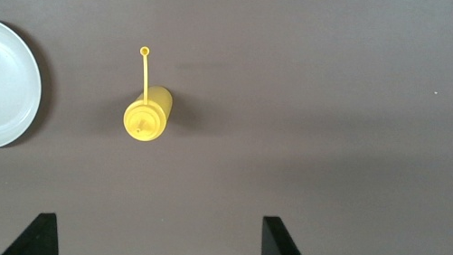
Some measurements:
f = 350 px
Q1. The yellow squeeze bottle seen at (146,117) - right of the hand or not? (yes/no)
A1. no

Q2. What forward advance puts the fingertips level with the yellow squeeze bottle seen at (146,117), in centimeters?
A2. Looks like 22 cm.

